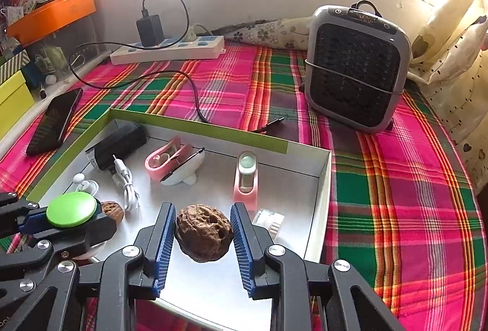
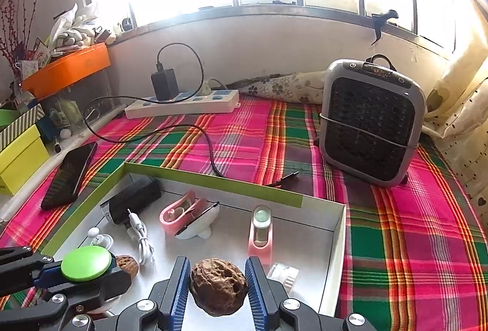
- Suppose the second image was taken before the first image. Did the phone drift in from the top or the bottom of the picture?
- the bottom
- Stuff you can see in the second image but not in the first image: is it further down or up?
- up
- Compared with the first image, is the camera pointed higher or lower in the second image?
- higher
